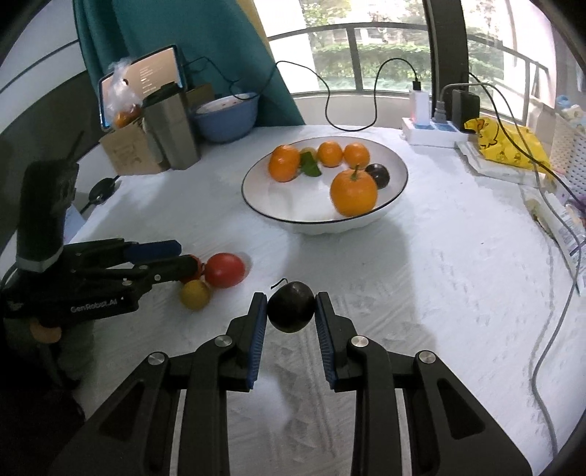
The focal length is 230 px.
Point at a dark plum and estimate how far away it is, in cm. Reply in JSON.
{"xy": [291, 311], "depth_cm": 10.9}
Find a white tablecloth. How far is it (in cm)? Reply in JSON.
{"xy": [440, 293], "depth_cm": 13.6}
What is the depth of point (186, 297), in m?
0.17
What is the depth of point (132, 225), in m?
0.29
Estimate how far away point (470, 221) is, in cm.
16.9
